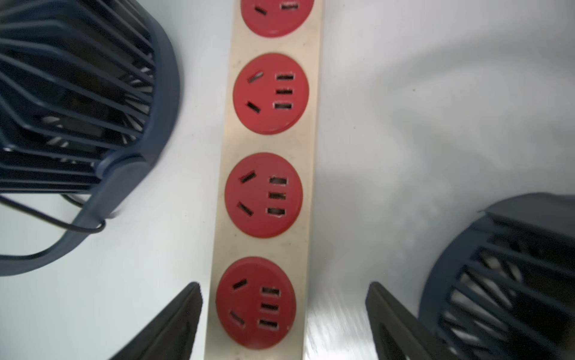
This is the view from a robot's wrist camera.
Relative to my fingers, the power strip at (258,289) is on my left.
Relative to the camera, the power strip sits at a depth of 9 cm.
